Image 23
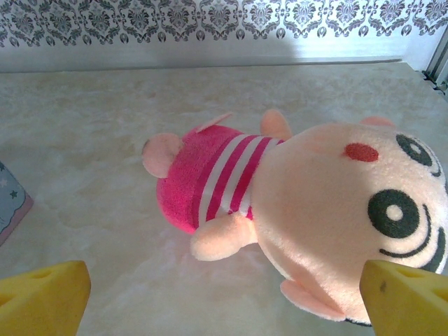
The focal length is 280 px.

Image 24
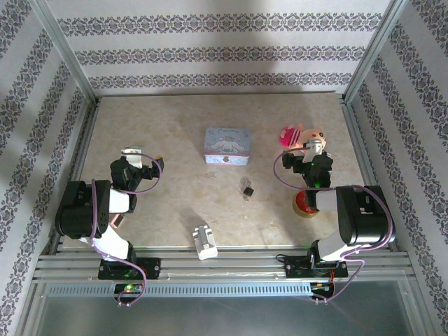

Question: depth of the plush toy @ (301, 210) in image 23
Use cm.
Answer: 13.2 centimetres

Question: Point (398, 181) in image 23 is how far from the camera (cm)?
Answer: 12.4 centimetres

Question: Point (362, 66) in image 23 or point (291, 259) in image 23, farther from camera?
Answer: point (362, 66) in image 23

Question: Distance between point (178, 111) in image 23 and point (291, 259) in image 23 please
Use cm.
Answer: 25.3 centimetres

